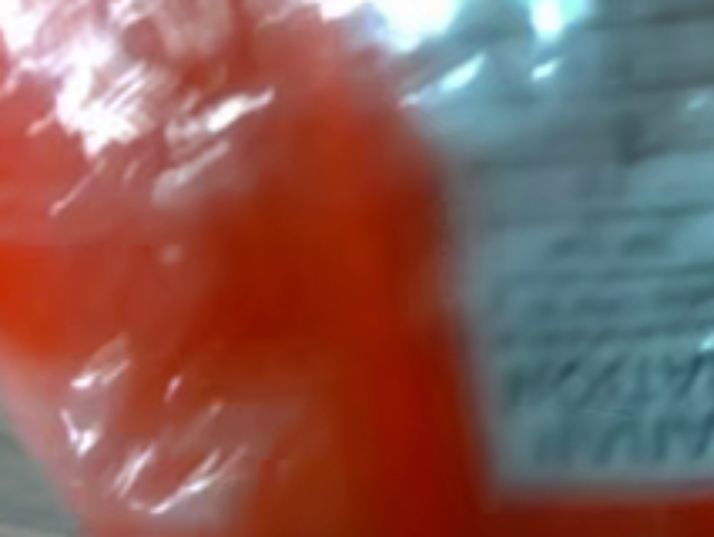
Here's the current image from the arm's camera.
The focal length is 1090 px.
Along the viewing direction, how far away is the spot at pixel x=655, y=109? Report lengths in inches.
Around 2.6 in.
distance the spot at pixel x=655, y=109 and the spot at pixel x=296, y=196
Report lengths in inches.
Around 0.9 in.
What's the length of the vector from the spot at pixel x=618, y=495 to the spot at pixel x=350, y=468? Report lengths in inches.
Around 0.7 in.
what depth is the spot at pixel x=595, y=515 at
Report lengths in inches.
Around 2.8 in.
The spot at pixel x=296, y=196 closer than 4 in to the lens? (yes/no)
Yes.
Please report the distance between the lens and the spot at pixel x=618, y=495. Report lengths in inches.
Around 2.8 in.
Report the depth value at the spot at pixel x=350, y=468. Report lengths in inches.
Around 2.9 in.
